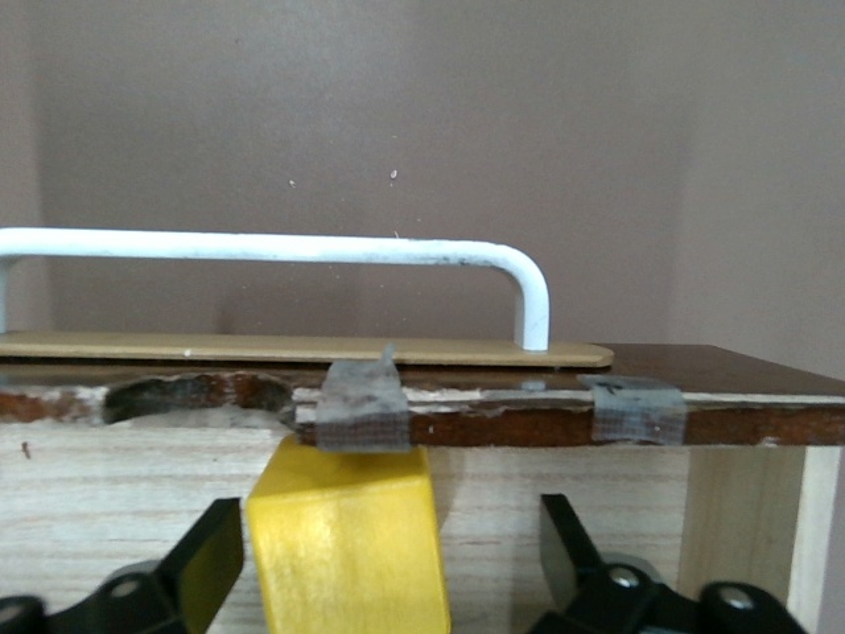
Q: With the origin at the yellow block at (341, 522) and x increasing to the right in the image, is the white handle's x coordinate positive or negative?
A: Negative
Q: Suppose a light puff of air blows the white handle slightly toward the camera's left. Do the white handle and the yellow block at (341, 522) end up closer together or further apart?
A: Further apart
